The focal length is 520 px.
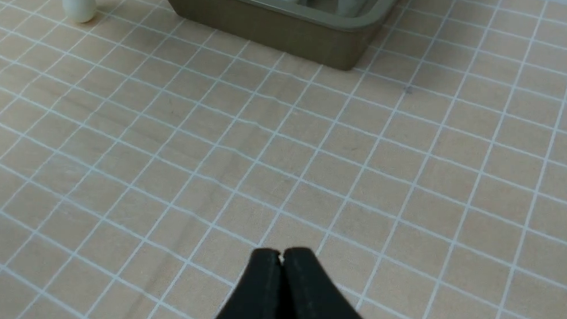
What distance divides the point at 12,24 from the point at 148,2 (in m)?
0.17

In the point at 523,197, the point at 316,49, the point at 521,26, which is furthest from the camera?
the point at 521,26

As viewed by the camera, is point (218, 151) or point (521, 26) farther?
point (521, 26)

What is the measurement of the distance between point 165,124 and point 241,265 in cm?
18.3

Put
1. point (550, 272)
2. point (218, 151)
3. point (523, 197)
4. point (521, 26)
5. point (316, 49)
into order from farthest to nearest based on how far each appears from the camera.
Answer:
point (521, 26), point (316, 49), point (218, 151), point (523, 197), point (550, 272)

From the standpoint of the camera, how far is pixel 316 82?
56.3 centimetres

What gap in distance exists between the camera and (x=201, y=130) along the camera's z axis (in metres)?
0.53

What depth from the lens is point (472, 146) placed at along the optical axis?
0.50 metres

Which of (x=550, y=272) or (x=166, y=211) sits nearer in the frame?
(x=550, y=272)

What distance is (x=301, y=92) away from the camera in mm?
555

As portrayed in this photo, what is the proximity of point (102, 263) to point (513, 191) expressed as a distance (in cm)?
36.5

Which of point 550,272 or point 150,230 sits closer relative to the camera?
point 550,272

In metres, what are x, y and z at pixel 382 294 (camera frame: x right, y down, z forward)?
(0.079, 0.107, 0.419)

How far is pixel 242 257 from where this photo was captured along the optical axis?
445 mm

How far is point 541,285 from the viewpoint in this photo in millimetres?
418

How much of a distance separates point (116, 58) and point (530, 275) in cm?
48.2

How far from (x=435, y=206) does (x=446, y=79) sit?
15.9cm

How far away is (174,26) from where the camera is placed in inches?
24.98

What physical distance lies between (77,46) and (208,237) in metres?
0.32

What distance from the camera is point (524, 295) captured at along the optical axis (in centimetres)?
41.3

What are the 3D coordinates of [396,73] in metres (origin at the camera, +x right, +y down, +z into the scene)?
(0.121, -0.093, 0.564)

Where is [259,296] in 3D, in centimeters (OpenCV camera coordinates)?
(-0.4, 2.4, 9.2)

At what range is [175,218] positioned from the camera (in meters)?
0.47
